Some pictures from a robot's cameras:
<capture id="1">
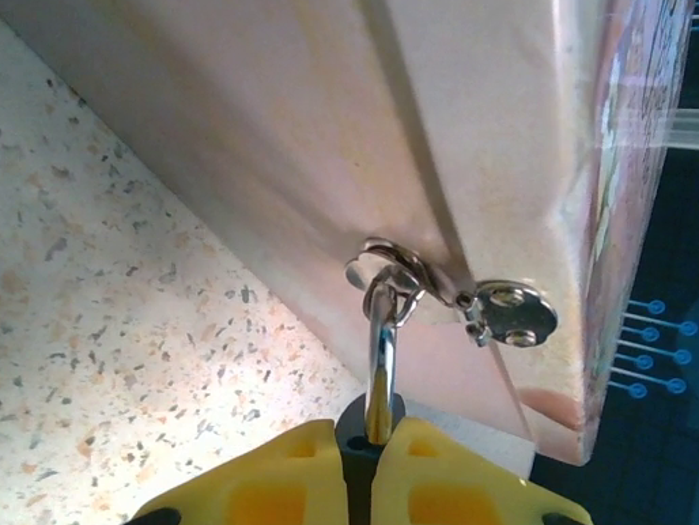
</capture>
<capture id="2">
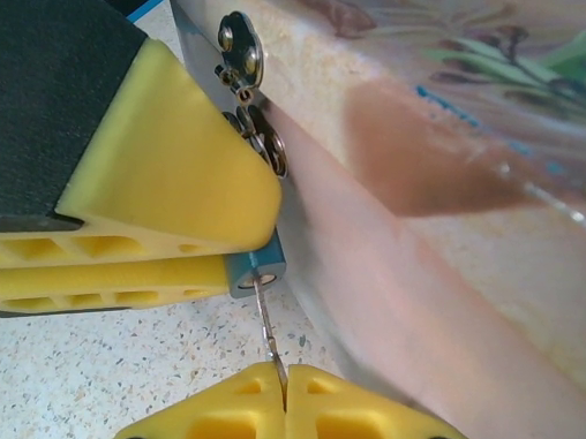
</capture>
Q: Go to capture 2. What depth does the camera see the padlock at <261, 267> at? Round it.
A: That's 9 cm.
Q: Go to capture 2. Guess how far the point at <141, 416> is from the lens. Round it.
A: 19 cm or so.
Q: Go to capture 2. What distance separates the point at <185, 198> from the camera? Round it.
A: Estimated at 8 cm.
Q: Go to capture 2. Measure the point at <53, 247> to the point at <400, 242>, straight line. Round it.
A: The distance is about 5 cm.
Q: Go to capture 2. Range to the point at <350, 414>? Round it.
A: It's about 7 cm away.
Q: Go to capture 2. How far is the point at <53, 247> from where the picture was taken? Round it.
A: Looks like 7 cm.
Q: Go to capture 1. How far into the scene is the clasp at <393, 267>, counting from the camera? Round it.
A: The depth is 9 cm.
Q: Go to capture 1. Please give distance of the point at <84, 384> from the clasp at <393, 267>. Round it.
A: Somewhere around 7 cm.
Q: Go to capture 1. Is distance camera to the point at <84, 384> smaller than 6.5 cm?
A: nope
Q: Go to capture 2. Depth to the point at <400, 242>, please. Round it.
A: Roughly 6 cm.
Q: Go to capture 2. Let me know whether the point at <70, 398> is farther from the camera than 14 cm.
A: yep
